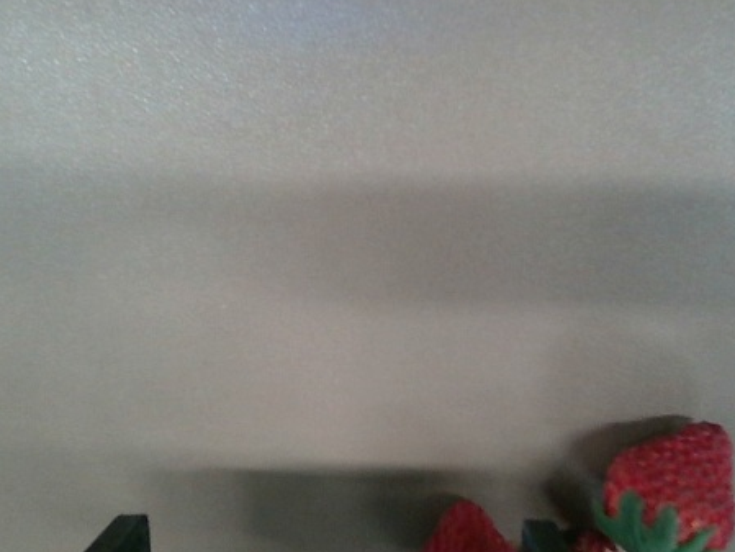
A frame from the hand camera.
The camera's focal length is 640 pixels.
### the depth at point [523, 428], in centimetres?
Looks like 17.0 cm.

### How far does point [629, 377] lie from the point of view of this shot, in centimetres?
About 16.6 cm from the camera.

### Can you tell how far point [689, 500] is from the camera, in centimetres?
14.8 cm, roughly.

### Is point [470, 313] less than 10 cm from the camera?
No

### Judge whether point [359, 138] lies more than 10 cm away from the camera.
Yes

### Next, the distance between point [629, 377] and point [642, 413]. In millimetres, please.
I'd say 11 mm.

